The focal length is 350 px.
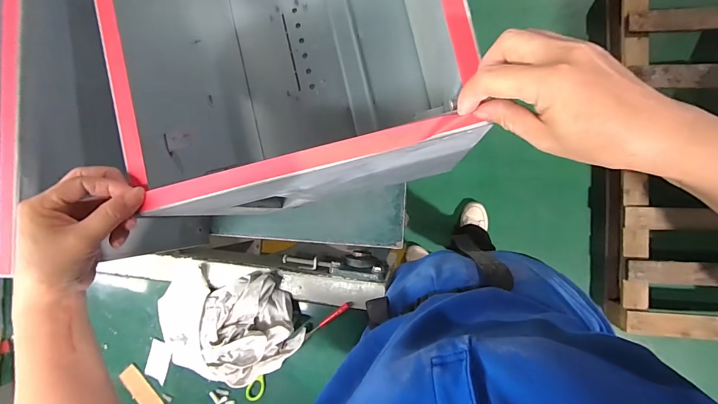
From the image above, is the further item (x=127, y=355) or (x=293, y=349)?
(x=127, y=355)

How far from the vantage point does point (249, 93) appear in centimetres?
61.4

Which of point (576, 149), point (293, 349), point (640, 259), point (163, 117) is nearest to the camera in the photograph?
point (576, 149)

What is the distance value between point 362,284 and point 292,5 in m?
0.493

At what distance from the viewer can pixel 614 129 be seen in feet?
0.624

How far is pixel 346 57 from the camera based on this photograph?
0.576 meters

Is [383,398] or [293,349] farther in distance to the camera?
[293,349]

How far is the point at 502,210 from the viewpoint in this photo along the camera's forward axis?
122.3 centimetres

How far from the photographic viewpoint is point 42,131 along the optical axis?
34.4 centimetres

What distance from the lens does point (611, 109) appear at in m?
0.186

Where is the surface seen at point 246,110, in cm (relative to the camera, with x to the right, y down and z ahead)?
(-18.6, -15.1, 58.2)

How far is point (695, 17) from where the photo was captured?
3.451ft

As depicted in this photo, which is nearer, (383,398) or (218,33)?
(383,398)

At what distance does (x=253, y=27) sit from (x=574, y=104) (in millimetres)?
587

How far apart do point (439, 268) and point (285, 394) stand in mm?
354

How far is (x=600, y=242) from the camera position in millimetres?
1186

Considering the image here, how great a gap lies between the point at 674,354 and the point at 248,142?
1454 millimetres

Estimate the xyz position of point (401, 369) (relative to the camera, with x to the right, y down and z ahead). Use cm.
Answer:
(3.1, 12.4, 26.2)

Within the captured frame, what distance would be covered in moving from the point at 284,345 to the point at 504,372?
0.437 m

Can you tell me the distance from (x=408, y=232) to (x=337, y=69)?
2.669ft

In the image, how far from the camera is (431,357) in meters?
0.261

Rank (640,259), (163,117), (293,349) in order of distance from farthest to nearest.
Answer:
1. (640,259)
2. (293,349)
3. (163,117)

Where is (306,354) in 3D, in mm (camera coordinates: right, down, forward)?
(-88, 255, 590)
